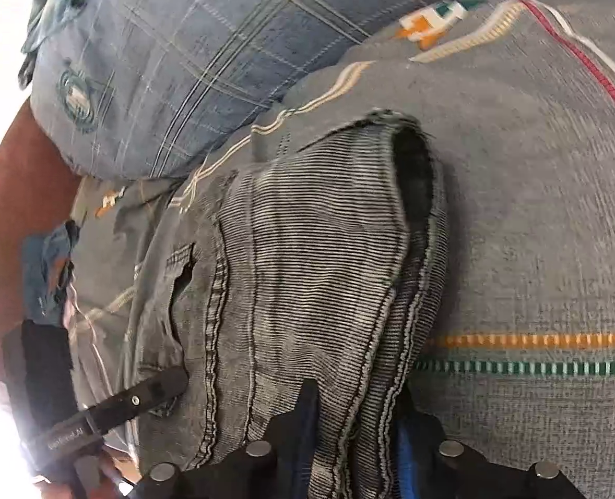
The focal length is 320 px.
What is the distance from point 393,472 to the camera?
0.087 meters

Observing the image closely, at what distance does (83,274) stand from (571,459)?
706 mm

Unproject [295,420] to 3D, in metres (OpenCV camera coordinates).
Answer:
(-0.005, 0.054, 0.092)

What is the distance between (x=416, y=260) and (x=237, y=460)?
8.5 centimetres

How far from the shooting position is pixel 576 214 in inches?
3.58

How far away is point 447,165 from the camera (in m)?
0.142

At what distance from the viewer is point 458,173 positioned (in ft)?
0.447

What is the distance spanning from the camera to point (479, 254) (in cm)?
11.6

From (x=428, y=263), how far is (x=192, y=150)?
1.400 feet

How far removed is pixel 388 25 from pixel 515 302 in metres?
0.275

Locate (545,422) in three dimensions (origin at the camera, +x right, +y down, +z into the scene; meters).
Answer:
(0.082, 0.057, 0.076)

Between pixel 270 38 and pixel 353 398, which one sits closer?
pixel 353 398

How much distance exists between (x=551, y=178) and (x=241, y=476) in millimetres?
152

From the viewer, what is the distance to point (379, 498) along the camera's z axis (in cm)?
8.5

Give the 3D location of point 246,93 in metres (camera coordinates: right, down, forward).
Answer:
(-0.076, -0.187, 0.345)

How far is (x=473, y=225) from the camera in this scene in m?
0.123

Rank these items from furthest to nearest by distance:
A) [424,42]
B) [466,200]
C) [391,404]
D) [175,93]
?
1. [175,93]
2. [424,42]
3. [466,200]
4. [391,404]

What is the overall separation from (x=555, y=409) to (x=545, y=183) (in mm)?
89

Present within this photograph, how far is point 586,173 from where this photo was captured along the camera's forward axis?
9.1cm

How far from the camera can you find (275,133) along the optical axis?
12.16 inches

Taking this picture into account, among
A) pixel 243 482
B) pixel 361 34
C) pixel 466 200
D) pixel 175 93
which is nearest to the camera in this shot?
pixel 243 482

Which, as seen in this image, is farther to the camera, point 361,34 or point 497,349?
point 361,34

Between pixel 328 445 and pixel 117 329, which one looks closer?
pixel 328 445
